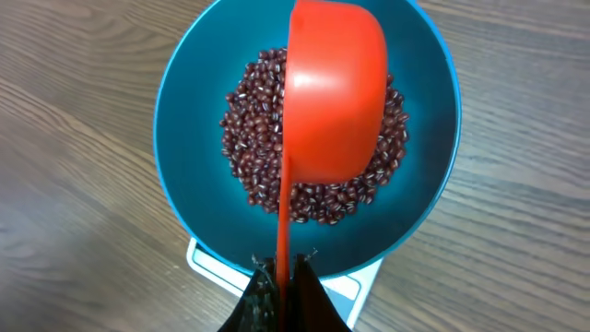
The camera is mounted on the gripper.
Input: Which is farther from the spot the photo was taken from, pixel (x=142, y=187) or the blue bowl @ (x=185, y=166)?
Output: Pixel (x=142, y=187).
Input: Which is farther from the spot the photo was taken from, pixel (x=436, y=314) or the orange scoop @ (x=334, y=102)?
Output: Pixel (x=436, y=314).
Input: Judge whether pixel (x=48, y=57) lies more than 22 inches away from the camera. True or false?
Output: False.
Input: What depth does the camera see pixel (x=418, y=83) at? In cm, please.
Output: 17 centimeters.
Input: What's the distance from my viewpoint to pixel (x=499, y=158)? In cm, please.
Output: 21 centimeters.
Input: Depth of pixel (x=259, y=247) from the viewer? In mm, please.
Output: 180 millimeters.
